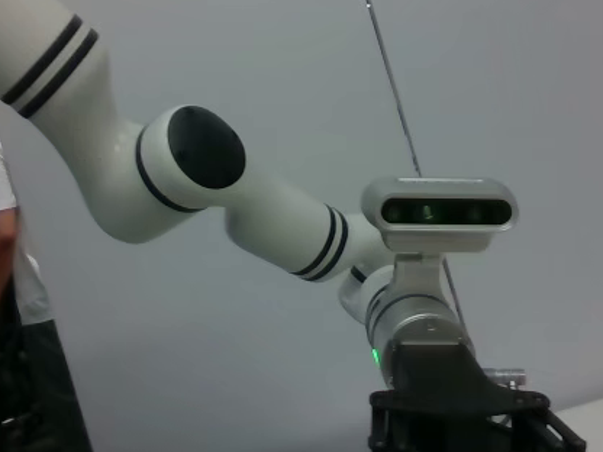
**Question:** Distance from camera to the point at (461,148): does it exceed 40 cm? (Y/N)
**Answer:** Y

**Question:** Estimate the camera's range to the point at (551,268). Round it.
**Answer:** 92 cm

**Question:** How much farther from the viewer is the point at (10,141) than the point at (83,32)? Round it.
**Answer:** 39 cm

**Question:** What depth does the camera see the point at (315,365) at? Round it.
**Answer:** 94 cm

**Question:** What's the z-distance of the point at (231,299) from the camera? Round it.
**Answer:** 94 cm

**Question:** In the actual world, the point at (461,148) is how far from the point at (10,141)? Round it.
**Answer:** 47 cm

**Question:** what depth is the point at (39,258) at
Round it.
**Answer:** 95 cm

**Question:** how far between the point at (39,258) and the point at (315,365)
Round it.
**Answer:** 32 cm

